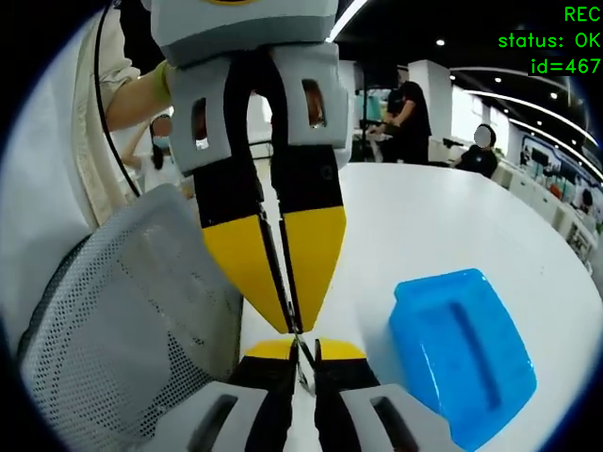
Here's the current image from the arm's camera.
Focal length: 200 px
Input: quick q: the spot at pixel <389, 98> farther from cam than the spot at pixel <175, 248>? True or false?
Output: true
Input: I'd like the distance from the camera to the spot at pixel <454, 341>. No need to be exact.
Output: The camera is 6 inches from the spot at pixel <454, 341>.
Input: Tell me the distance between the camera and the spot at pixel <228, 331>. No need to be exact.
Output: 8 inches, roughly.
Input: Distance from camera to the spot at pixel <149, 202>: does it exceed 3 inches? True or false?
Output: true
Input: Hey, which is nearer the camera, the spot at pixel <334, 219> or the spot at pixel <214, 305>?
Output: The spot at pixel <334, 219>, by the look of it.
